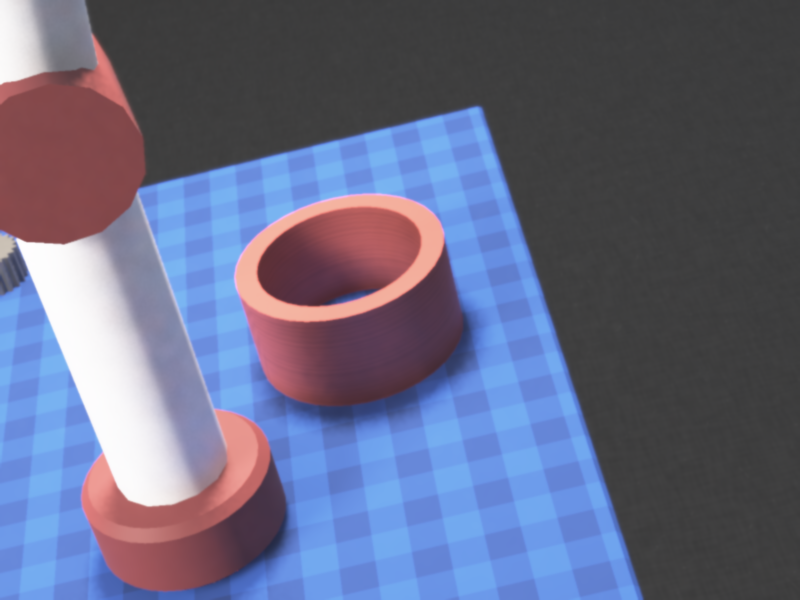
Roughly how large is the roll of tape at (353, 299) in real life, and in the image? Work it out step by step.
True span ≈ 9.3 cm
Edges: (251, 332), (451, 268)
Apparent span = √((451 − 251)² + (332 − 268)²) = 210 px
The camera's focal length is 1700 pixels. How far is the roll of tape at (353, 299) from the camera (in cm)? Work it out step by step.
Distance from the camera = focal length × true span ÷ apparent span = 1700 × 9.3 ÷ 210 = 75.3 cm
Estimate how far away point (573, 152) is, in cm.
233.3
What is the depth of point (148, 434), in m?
0.649
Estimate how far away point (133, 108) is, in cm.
270.3
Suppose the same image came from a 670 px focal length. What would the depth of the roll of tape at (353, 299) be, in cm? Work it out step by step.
Distance from the camera = focal length × true span ÷ apparent span = 670 × 9.3 ÷ 210 = 29.7 cm
